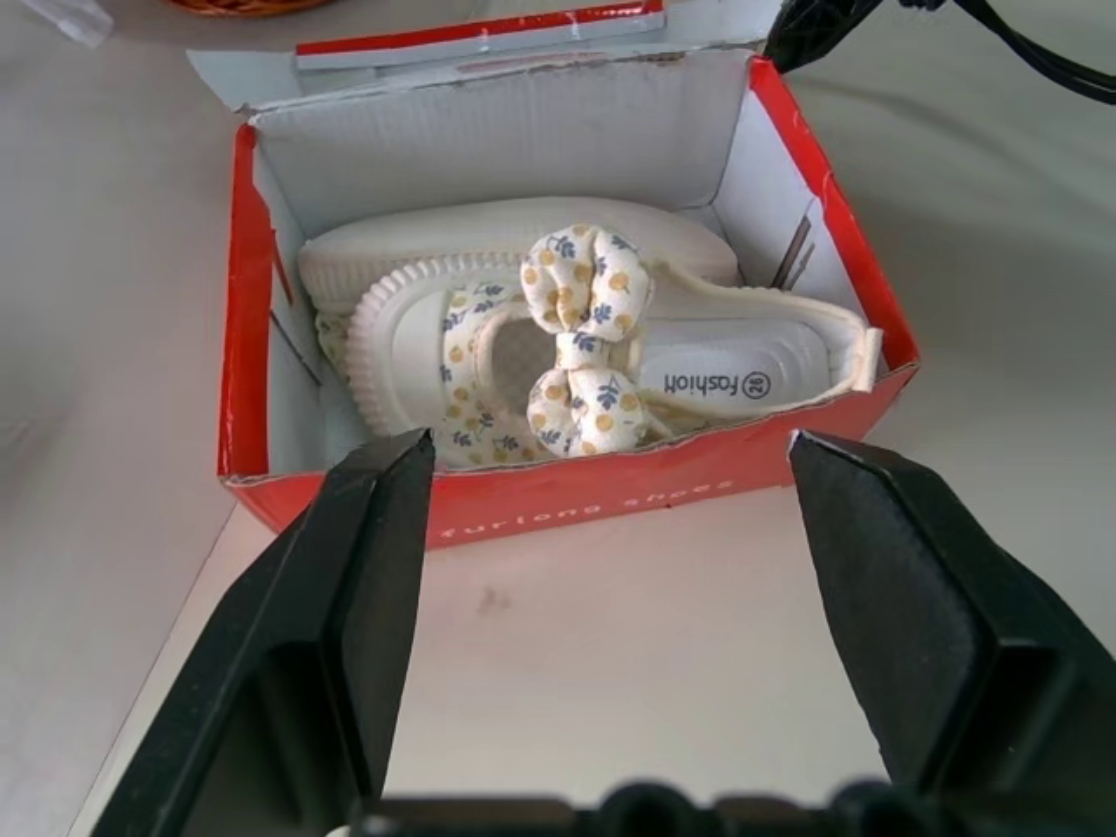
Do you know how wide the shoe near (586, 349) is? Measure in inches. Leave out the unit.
2.4
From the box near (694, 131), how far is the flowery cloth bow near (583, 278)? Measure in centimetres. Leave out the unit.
12.4
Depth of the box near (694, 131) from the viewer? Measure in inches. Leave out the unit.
10.5
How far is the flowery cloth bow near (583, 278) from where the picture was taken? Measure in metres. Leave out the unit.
0.181
